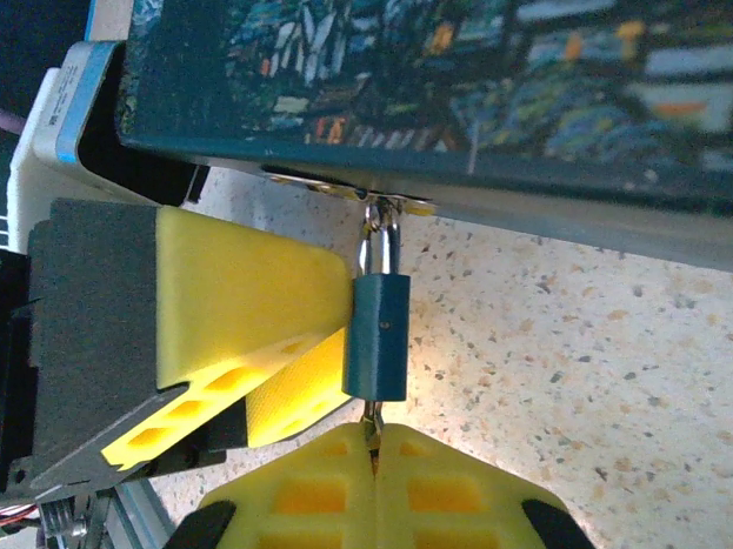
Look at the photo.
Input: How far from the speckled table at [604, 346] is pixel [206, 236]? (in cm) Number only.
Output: 8.8
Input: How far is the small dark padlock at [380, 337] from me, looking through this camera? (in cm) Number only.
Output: 8.9
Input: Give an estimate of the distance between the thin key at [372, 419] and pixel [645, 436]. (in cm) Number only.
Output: 5.8
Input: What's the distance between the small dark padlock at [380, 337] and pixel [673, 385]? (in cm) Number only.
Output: 6.1
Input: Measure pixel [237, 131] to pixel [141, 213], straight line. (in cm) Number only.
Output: 2.4
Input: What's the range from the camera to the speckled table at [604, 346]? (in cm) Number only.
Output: 10.3
